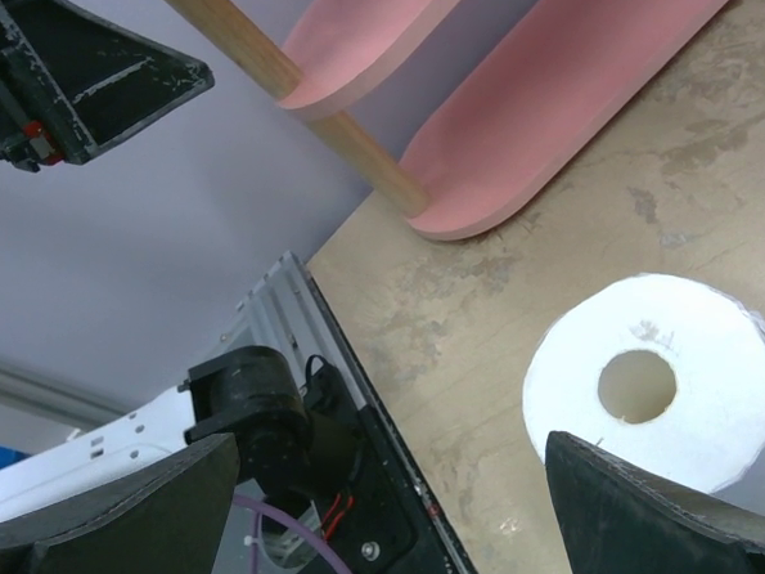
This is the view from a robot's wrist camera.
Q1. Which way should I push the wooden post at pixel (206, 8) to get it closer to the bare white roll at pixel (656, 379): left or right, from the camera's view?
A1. right

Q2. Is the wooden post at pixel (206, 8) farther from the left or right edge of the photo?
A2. right

